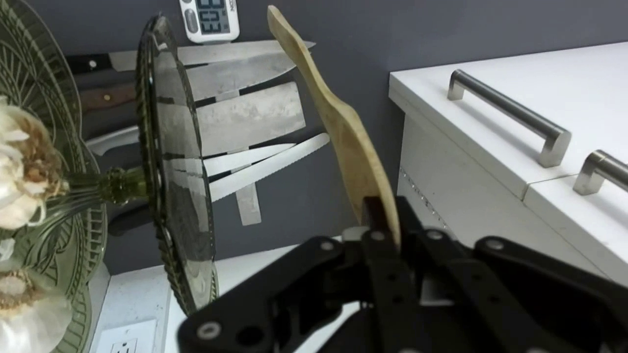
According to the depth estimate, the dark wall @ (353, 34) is 49.5 cm from the camera.
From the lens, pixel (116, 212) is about 55.9 cm away.
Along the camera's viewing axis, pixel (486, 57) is 56.4 cm out.
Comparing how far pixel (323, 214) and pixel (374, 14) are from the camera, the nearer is pixel (374, 14).
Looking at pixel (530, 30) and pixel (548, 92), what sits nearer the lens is pixel (548, 92).
